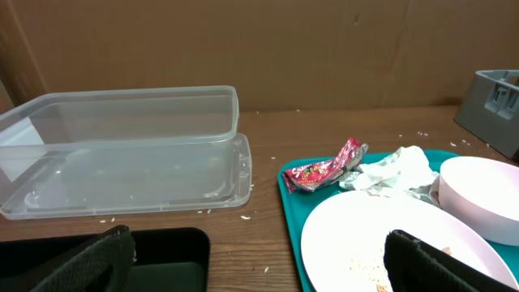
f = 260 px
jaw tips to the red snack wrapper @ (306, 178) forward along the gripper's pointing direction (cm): 23.8
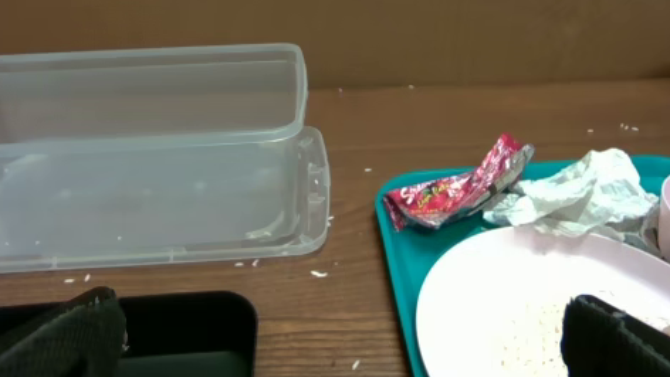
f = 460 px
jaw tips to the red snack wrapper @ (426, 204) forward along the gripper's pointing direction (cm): 23.8
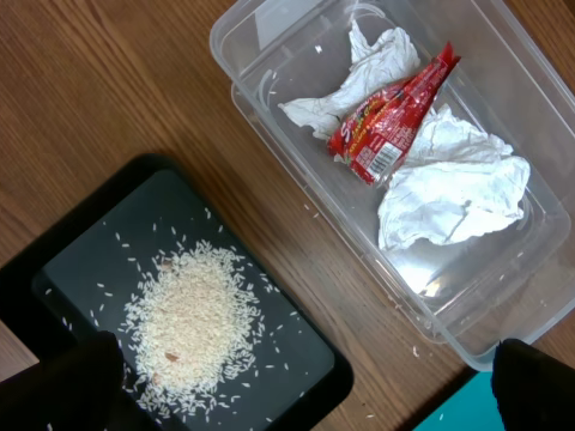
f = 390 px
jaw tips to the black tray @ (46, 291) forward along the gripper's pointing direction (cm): 20.8
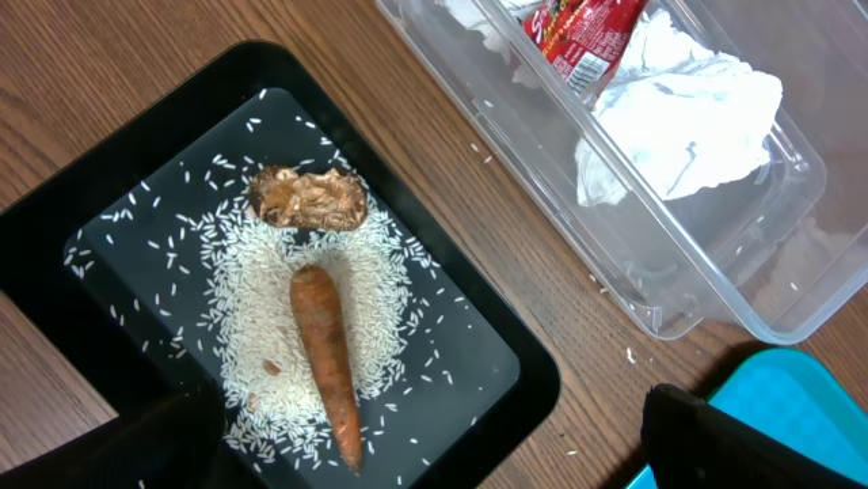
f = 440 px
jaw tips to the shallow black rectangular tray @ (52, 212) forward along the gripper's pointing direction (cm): 14.6
